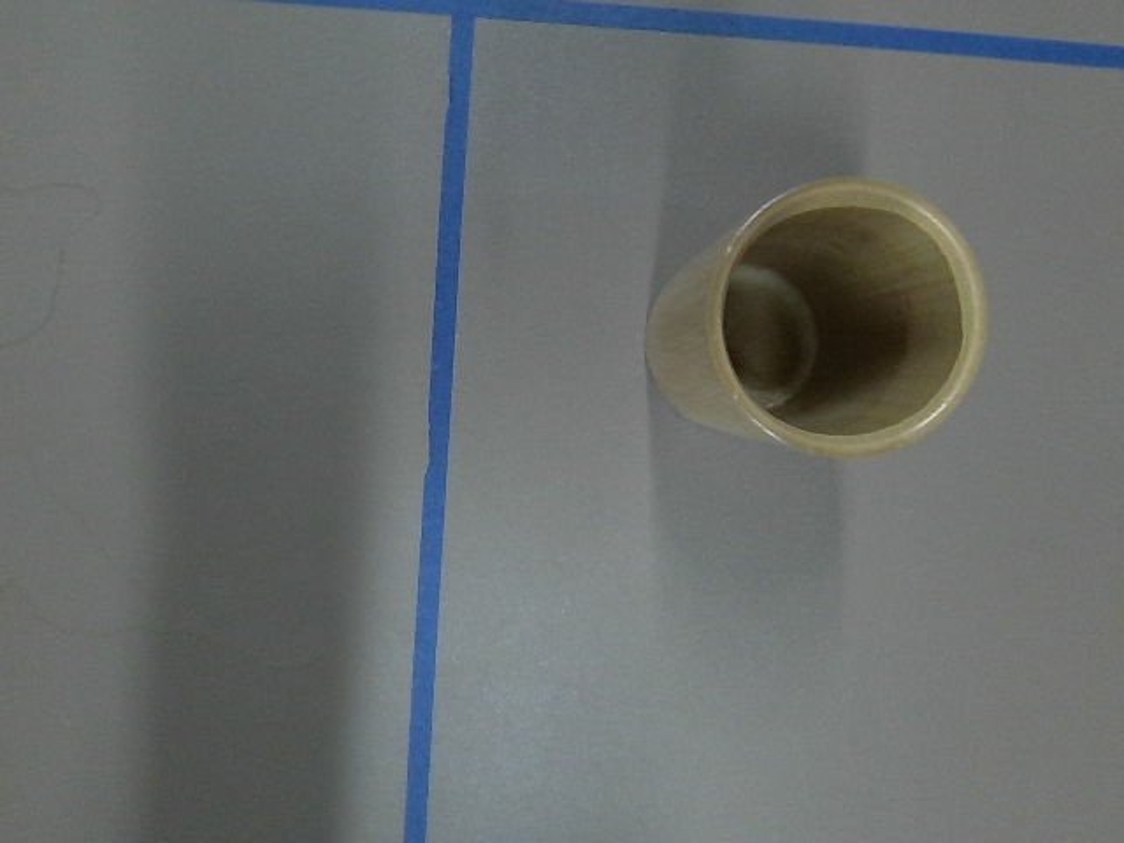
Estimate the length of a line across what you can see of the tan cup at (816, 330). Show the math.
True size ~ 8.3 cm
Edges: (789, 445), (853, 179)
Size in pixels = sqrt((853 - 789)**2 + (445 - 179)**2) = 274 px
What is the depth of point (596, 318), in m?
0.360
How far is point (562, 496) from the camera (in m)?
0.364
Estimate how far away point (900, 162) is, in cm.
36.0
